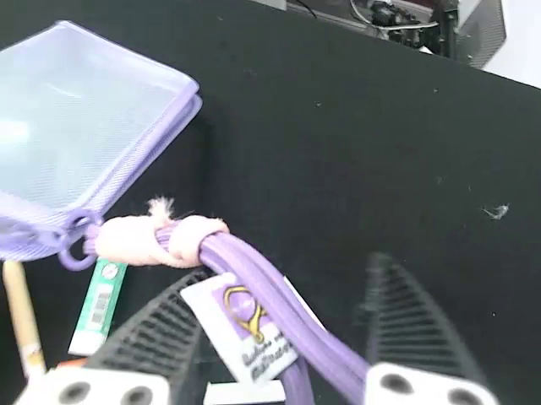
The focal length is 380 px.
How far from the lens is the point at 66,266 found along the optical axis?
27.3cm

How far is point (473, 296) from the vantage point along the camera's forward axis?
293 mm

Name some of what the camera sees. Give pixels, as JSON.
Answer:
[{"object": "paper tag", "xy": [246, 333]}, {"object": "pink knot", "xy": [156, 239]}]

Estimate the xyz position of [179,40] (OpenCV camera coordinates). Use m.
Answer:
(-0.082, -0.151, 0.367)

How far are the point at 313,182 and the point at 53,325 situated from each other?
215 mm

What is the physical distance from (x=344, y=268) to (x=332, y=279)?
0.013 m

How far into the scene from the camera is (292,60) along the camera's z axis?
37.1 centimetres

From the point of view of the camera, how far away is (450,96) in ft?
1.223

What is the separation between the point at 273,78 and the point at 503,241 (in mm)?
243

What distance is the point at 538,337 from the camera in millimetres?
286

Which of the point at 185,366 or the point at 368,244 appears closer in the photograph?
the point at 185,366

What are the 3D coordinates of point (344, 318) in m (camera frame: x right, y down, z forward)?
(0.057, 0.086, 0.276)

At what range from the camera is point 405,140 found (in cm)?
34.6

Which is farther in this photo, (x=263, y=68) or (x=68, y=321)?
(x=263, y=68)

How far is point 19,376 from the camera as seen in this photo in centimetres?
24.1

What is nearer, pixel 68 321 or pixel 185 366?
pixel 185 366

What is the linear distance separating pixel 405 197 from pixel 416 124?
7.9 centimetres

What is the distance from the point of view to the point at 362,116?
1.157ft
